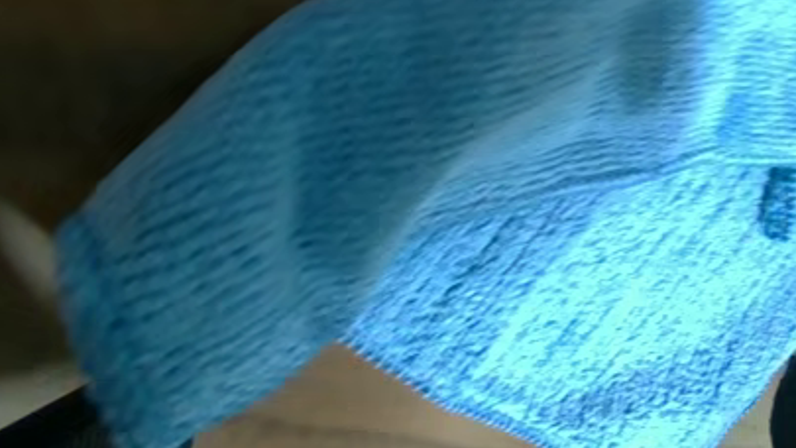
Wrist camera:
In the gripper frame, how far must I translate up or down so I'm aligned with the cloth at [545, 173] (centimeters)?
Up: 1.6 centimetres.
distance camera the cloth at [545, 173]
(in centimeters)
12.2 centimetres.
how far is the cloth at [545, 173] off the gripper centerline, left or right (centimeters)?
Right: 1.4 centimetres.
